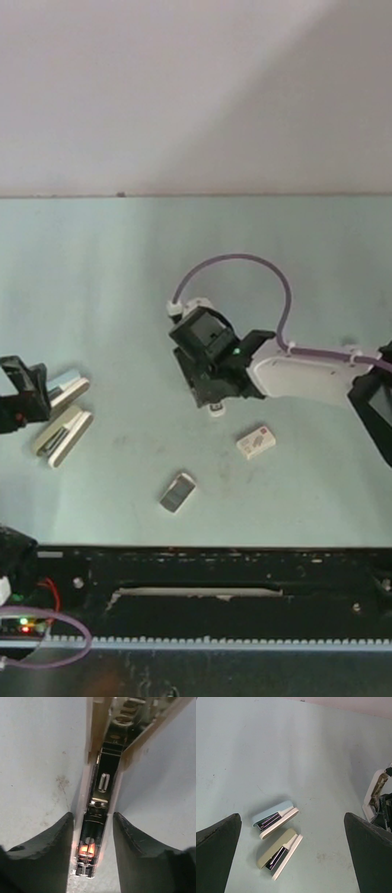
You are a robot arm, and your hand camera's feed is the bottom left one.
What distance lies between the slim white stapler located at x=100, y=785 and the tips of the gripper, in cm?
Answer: 3.8 cm
